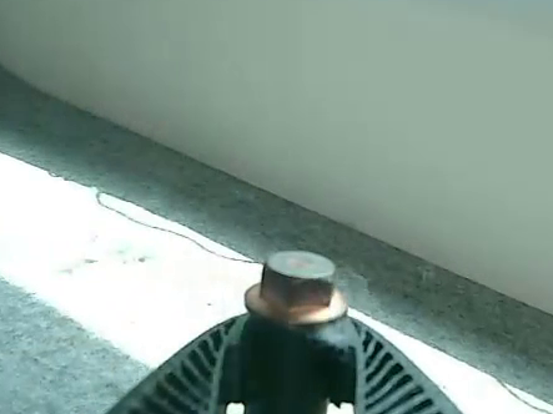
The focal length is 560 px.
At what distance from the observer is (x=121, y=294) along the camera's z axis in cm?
36.4

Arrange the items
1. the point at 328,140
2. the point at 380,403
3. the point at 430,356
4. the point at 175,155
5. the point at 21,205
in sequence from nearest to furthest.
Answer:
the point at 380,403, the point at 430,356, the point at 21,205, the point at 328,140, the point at 175,155

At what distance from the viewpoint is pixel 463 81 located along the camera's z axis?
0.434 metres

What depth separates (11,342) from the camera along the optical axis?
310 millimetres

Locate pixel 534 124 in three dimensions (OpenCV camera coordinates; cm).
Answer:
(19.6, -6.3, 41.5)

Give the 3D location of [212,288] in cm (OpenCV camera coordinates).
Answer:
(-4.3, 5.6, 38.9)

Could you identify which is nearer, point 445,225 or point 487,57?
point 487,57

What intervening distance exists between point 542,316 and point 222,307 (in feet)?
0.861

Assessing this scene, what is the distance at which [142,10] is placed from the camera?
57.3 centimetres

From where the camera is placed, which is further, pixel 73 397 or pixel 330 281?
pixel 73 397

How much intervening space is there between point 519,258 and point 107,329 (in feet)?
1.052

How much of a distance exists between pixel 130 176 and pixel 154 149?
0.252 ft

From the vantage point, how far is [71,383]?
11.47 inches

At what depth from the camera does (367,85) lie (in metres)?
0.476

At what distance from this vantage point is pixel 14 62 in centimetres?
69.1

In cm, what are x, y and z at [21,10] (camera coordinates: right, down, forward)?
(-28.1, -21.8, 65.9)

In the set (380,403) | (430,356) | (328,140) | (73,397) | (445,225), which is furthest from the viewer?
(328,140)

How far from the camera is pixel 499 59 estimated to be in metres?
0.415

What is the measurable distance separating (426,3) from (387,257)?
208mm

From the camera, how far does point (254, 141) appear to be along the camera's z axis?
0.550 m

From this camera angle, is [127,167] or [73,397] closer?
[73,397]

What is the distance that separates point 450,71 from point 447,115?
34 mm

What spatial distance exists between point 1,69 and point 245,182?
1.175 ft
